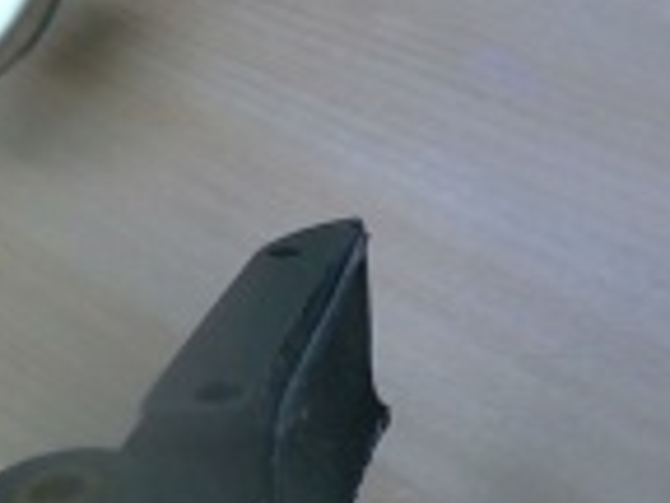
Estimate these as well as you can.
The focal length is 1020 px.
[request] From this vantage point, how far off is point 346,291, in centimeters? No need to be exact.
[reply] approx. 9 cm
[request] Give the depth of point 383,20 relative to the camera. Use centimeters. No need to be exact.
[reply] approx. 16 cm
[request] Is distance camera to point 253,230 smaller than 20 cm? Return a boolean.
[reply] true
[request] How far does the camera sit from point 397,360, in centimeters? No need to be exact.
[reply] approx. 13 cm
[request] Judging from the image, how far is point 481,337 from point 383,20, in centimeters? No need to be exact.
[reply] approx. 6 cm
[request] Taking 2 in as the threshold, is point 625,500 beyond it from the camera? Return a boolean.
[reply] true
